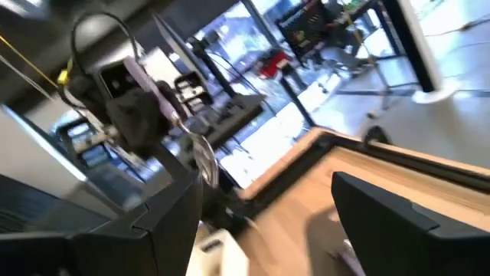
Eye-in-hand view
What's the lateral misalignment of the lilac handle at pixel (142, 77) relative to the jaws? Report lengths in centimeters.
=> Just about 14.3 cm left.
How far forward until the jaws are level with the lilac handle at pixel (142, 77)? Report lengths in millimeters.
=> Approximately 213 mm.
